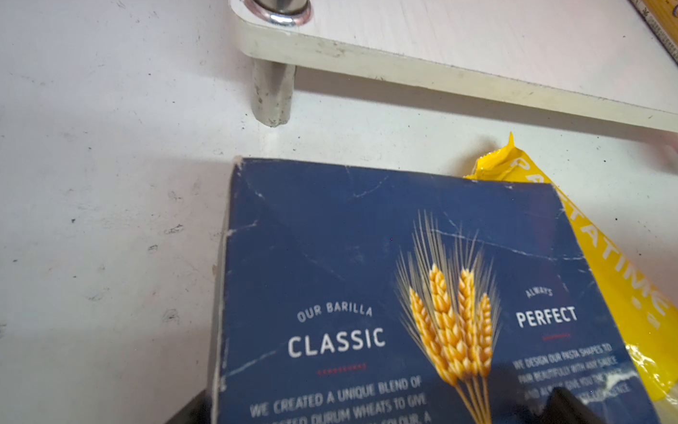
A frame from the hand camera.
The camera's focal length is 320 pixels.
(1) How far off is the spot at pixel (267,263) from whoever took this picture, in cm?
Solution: 9.7
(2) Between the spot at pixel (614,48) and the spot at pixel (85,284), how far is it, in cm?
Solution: 37.7
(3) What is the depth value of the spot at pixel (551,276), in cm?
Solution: 11.7
